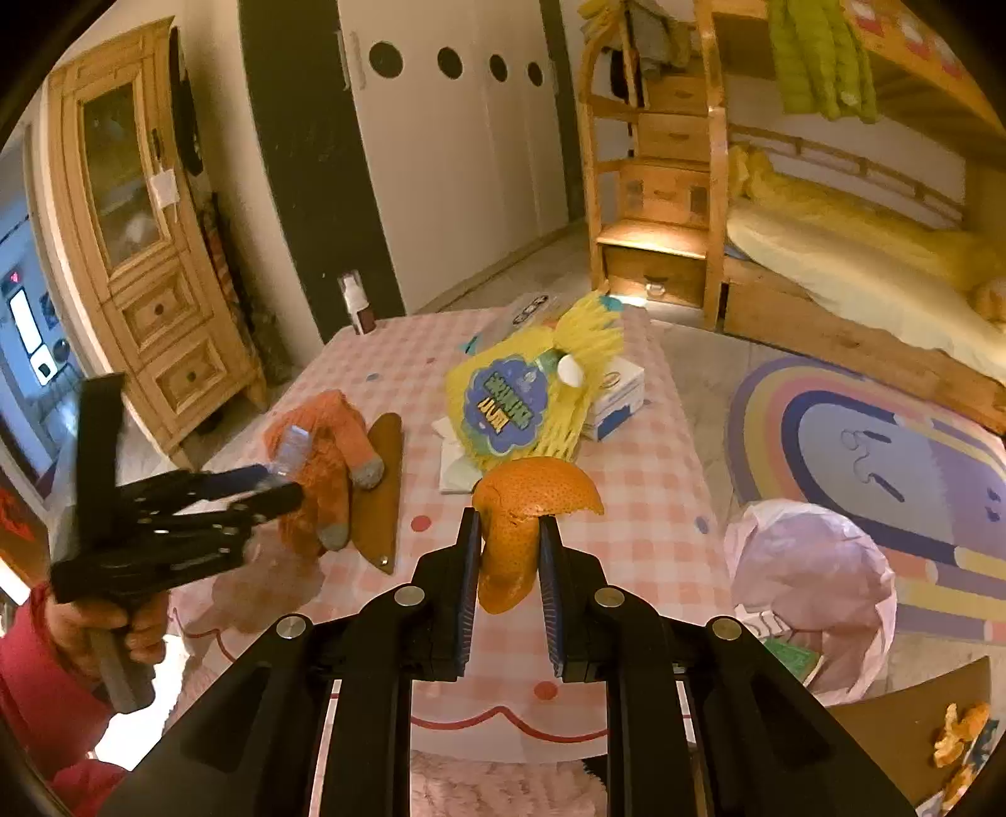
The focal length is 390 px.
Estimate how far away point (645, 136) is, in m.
1.40
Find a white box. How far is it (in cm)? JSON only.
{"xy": [617, 390], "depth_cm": 28.8}
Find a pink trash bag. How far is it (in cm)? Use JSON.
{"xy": [812, 572], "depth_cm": 38.5}
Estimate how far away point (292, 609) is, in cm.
21.7
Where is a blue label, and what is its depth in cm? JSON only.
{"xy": [522, 396], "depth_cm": 24.2}
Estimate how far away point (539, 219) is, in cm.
203.8
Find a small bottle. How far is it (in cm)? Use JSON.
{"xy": [356, 302], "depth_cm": 49.6}
